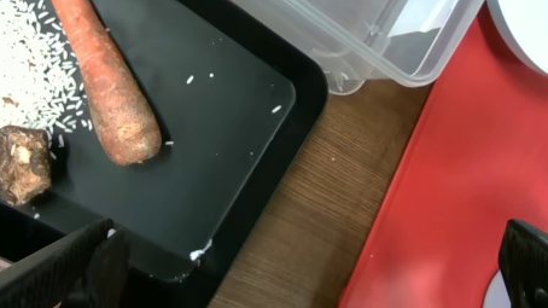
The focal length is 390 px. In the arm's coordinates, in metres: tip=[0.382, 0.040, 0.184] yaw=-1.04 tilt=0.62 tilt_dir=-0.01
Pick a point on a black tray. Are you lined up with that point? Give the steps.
Black tray: pixel (240, 160)
Where the gripper would land if lowered straight down: (216, 164)
Gap right in the image ≈ 0.018 m
Gap up in the image ≈ 0.002 m
Image right, in the arm's axes = (cos(yaw), sin(yaw)) = (cos(-1.04), sin(-1.04)) = (0.506, -0.862)
Image up, in the arm's axes = (-sin(yaw), cos(yaw)) = (0.862, 0.506)
Move = gap right × image right + gap up × image up = 0.018 × (0.506, -0.862) + 0.002 × (0.862, 0.506) = (0.011, -0.015) m
Target = tip + move = (0.382, 0.040) + (0.011, -0.015) = (0.393, 0.025) m
Length of the move = √(0.011² + (-0.015)²) = 0.019 m
Lined up (within 0.02 m)? 0.019 < 0.02, so yes
